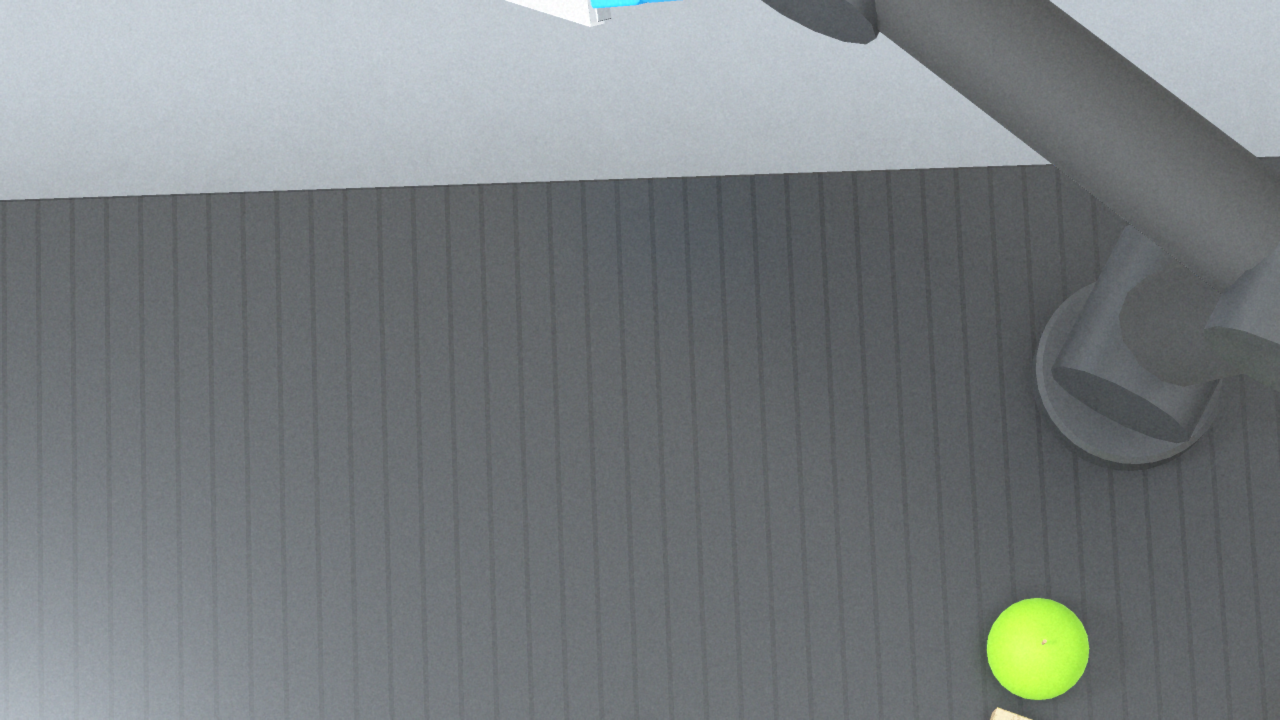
greater camera distance (the spot at [1053, 173], the spot at [908, 7])	the spot at [1053, 173]
Euclidean distance the spot at [908, 7] to the spot at [1053, 173]	1.4 feet
camera-to-spot at [1187, 213] distance	7.1 feet
